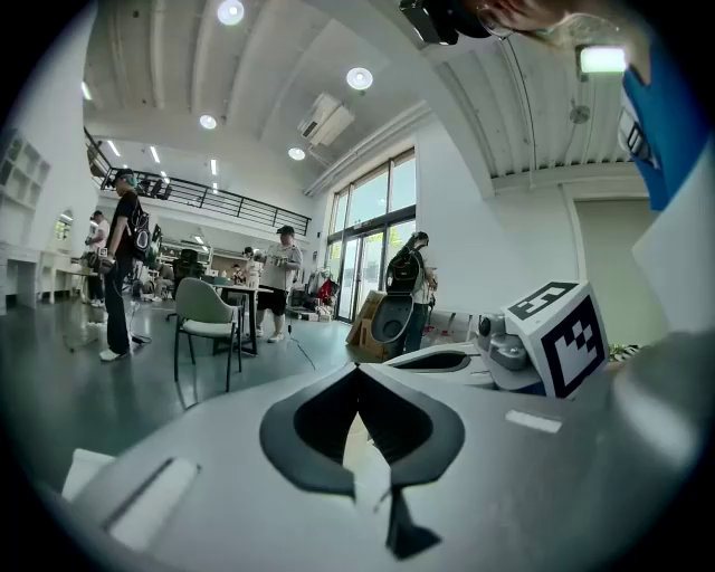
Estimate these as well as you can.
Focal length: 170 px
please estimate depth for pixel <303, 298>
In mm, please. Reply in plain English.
The distance between the lens and pixel <303, 298> is 5285 mm.

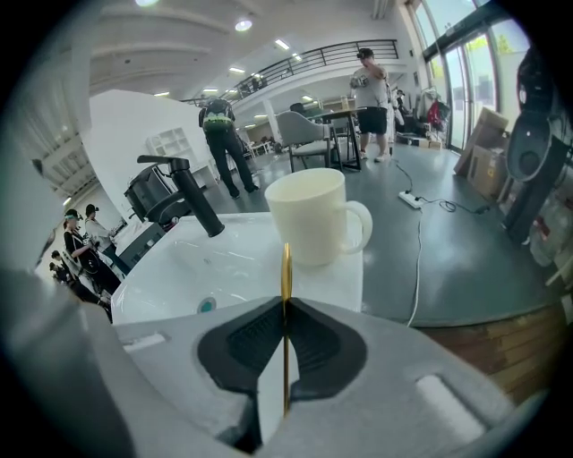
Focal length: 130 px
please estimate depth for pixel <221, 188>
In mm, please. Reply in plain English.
The distance between the lens and pixel <221, 188> is 2898 mm.

